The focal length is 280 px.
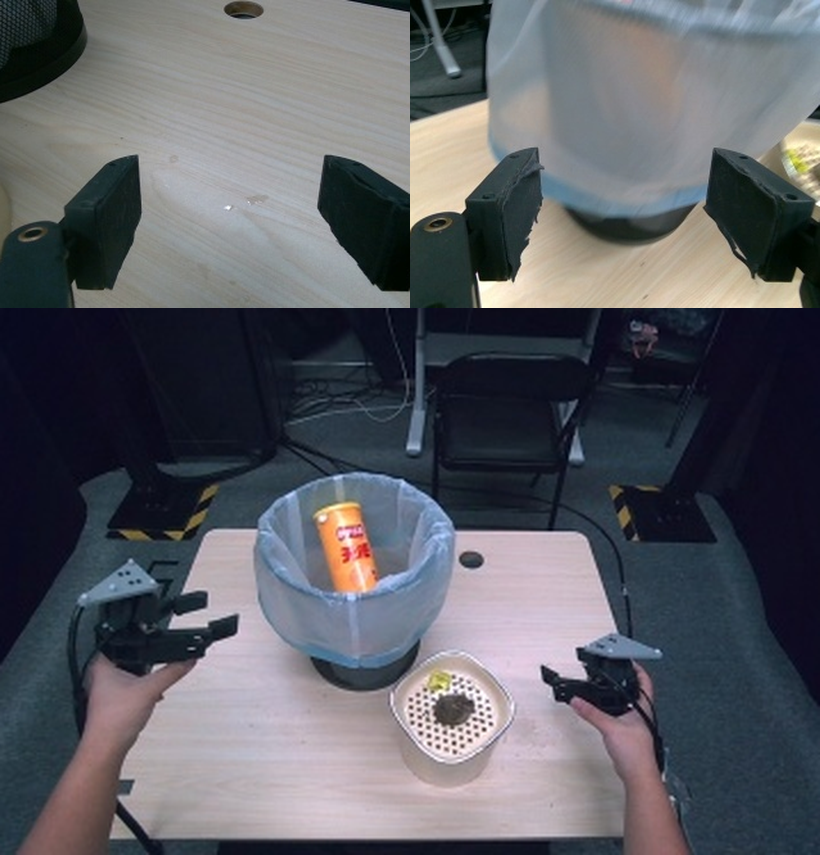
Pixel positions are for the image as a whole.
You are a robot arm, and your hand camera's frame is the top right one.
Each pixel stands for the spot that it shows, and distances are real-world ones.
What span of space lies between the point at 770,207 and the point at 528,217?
7.0 centimetres

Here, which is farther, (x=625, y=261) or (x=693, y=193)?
(x=625, y=261)

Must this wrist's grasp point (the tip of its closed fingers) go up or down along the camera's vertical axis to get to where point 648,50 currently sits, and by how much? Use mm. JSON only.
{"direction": "up", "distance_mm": 62}

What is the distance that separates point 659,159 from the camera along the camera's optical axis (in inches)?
7.89

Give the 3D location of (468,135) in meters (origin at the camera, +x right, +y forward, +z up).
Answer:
(-0.234, 0.429, 0.030)

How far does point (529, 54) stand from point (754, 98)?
0.15 metres

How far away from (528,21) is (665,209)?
0.18 meters

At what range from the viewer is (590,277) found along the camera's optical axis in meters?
0.31

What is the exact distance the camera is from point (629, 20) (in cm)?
13.9

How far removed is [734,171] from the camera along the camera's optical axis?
8.9 cm

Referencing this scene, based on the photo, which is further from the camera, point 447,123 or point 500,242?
point 447,123

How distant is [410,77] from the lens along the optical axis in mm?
1527

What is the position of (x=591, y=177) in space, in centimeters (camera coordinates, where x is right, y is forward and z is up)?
(-1.8, 21.0, -1.8)

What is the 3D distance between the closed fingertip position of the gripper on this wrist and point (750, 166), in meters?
0.04

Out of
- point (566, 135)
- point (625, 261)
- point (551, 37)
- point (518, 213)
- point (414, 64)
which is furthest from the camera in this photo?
point (414, 64)

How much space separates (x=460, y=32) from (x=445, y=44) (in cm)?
24.6

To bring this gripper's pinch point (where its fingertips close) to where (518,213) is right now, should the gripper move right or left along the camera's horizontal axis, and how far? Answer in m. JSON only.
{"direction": "left", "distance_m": 0.033}

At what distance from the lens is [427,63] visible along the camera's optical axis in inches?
64.58

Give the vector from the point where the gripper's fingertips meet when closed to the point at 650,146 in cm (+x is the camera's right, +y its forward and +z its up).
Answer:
(1.9, 7.9, 1.1)

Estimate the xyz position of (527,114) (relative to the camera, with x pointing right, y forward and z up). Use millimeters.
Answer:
(-62, 193, 28)

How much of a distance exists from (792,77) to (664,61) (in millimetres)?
92

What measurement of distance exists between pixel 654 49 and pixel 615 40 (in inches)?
0.83

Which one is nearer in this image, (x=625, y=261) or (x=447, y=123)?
(x=625, y=261)

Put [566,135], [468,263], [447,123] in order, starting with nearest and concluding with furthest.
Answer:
[468,263], [566,135], [447,123]

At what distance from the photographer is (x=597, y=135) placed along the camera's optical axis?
186 mm

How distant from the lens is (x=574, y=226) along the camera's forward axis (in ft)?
1.14

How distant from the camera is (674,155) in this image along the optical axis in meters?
0.20
